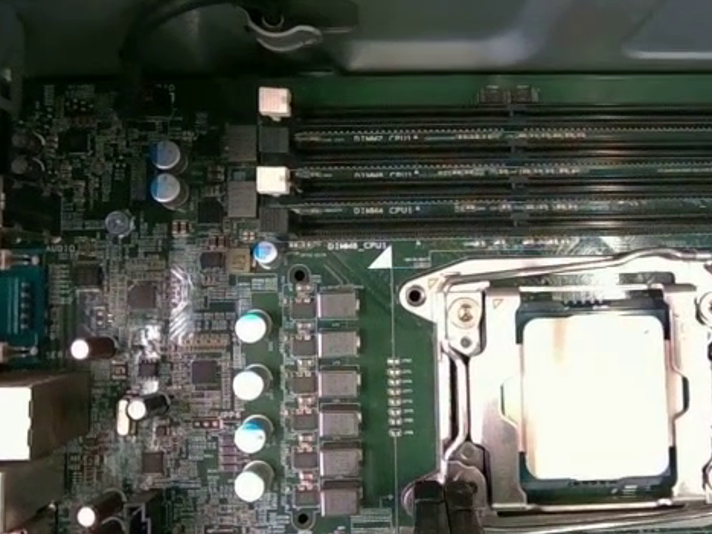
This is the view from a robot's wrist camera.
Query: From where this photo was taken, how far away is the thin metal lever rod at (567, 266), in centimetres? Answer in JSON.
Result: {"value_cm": 16.4}
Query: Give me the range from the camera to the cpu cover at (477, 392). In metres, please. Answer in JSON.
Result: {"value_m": 0.160}
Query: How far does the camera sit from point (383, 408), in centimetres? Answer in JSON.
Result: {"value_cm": 16.6}
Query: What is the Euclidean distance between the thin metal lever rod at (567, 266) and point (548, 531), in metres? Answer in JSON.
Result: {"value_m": 0.071}
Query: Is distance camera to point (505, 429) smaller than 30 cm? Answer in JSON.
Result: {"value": true}
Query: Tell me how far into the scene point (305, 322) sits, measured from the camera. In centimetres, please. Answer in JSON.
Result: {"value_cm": 16.7}
